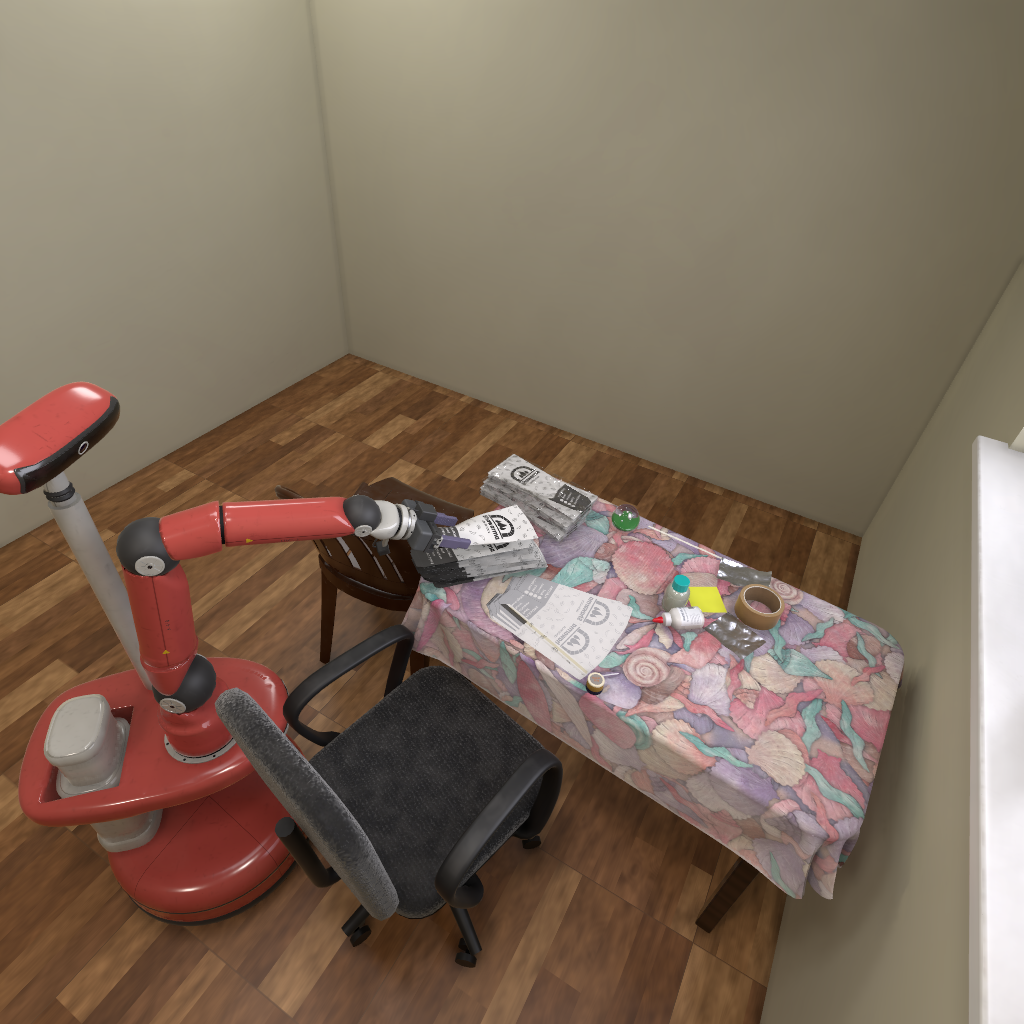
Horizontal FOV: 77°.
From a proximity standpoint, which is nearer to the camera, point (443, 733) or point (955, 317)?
point (443, 733)

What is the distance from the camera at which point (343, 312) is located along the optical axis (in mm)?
3569

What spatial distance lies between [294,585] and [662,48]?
2272 mm

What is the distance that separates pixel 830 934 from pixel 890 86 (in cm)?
228.2

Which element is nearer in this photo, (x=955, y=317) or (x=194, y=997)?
(x=194, y=997)

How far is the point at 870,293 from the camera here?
88.49 inches

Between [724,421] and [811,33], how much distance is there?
1360 mm

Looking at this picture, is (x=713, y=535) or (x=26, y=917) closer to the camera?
(x=26, y=917)

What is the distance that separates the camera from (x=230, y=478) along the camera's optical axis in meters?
2.80

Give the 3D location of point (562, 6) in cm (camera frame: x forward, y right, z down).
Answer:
(223.6, 17.7, -177.6)

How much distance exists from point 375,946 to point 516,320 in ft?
8.20

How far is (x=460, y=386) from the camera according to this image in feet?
11.30

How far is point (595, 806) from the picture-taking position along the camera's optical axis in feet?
5.91

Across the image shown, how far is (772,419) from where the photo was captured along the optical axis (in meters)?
2.68

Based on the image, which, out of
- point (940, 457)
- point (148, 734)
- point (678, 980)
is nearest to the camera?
point (148, 734)

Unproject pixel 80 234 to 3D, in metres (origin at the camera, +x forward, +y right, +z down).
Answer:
(2.244, -1.521, -0.978)

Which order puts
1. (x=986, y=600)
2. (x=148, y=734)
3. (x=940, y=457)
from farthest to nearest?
(x=940, y=457), (x=148, y=734), (x=986, y=600)

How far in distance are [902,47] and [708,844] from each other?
7.723 ft

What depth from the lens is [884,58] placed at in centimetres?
189.7

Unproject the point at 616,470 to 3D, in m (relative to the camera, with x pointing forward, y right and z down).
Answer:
(3.025, 0.497, -0.197)

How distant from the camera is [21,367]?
7.335ft

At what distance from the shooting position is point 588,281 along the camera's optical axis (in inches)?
108.23

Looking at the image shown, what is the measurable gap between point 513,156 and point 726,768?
96.59 inches
